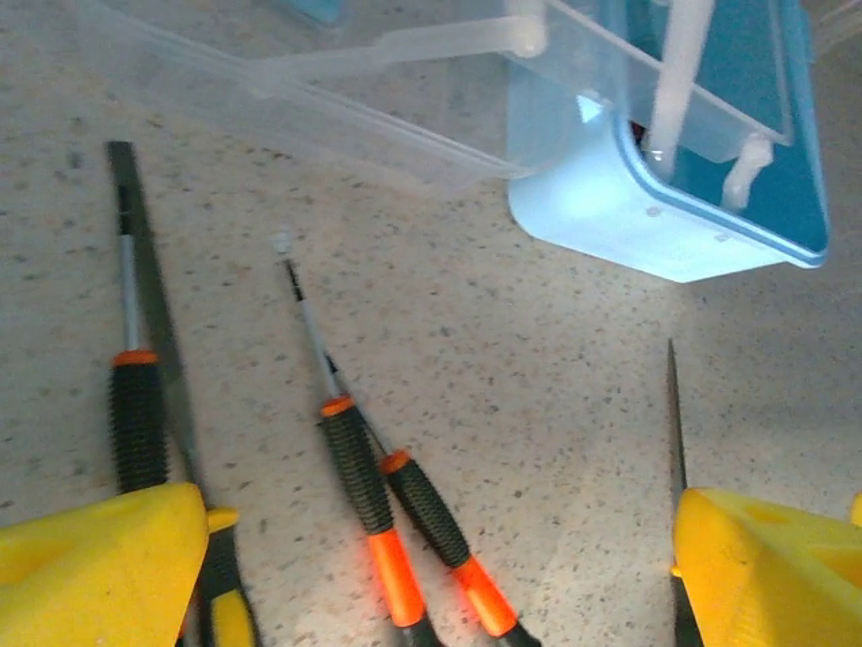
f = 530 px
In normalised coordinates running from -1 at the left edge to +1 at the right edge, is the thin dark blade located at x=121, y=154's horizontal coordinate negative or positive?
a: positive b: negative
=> b
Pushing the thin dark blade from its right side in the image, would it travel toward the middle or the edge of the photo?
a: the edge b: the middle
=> a
